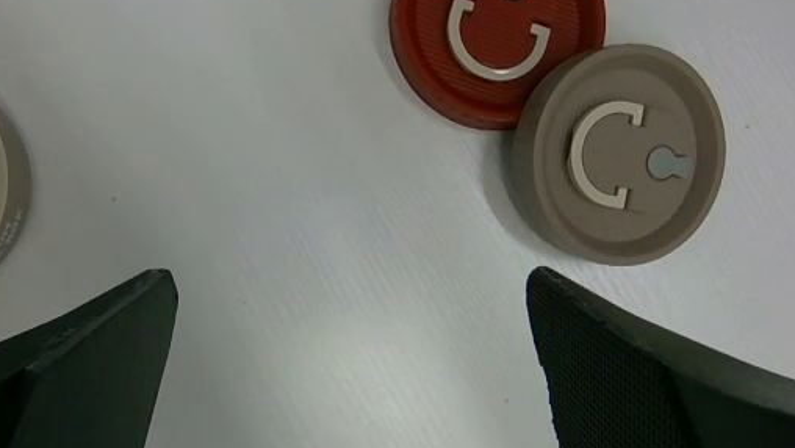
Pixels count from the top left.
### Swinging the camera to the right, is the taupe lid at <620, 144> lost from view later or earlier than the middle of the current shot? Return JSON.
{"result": "later"}

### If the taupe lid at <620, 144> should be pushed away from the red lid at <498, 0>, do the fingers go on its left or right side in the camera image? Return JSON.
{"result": "left"}

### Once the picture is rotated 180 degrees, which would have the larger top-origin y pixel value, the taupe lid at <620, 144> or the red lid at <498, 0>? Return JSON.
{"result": "the red lid"}

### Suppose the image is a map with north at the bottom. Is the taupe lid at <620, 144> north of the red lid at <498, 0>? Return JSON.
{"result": "yes"}

